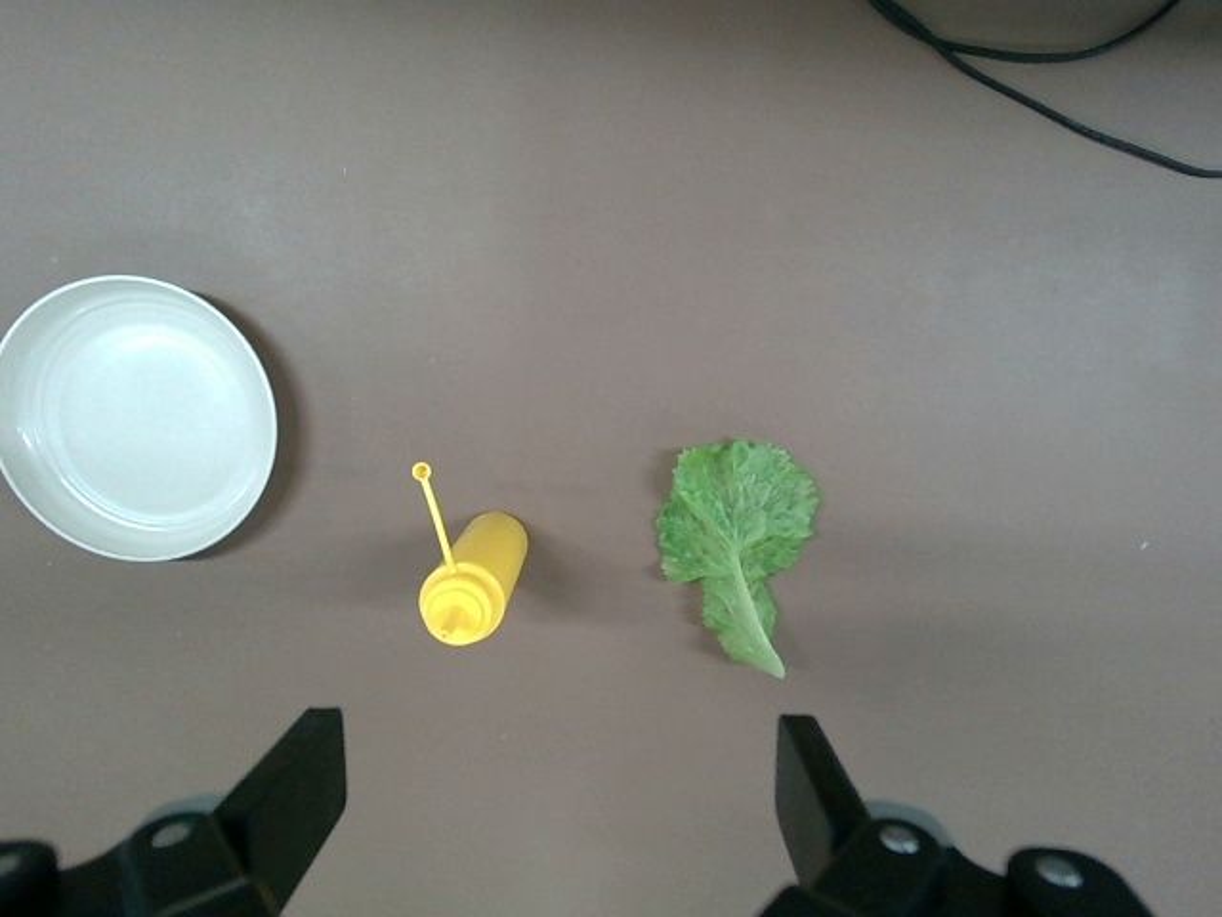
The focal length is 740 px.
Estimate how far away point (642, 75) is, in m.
0.504
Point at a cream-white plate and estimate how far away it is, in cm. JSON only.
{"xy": [138, 405], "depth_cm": 52.5}
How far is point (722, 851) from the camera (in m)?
0.588
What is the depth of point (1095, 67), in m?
0.507
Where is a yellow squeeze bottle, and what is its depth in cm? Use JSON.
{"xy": [464, 593], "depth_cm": 39.6}
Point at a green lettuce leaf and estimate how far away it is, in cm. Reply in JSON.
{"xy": [736, 516], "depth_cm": 52.8}
